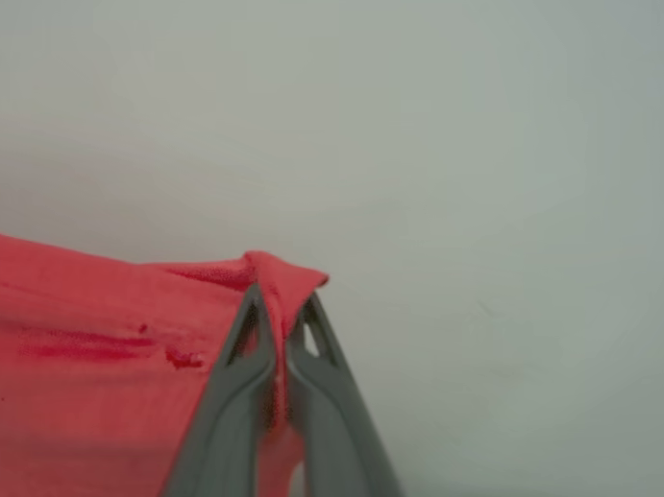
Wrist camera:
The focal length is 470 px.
> Measured from the camera, is the bare pale wall at pixel column 528, row 121 farther than the spot at column 404, row 329?
Options: Yes | No
No
> Depth ordering question: the spot at column 364, row 157 in front of the spot at column 441, row 423 relative to the camera?
Options: Yes | No
Yes
> Tell me the distance between the camera and the spot at column 459, row 437.
Options: 40 cm | 20 cm
40 cm
> From the camera's point of view, is the spot at column 456, row 391 or the spot at column 392, row 233 farther away?
Options: the spot at column 456, row 391 | the spot at column 392, row 233
the spot at column 456, row 391
> Estimate depth: the spot at column 283, row 117.
Options: 25 cm | 13 cm
25 cm
> need distance the spot at column 364, row 157 to the spot at column 456, row 391
Options: 4 cm | 7 cm | 12 cm | 20 cm
20 cm
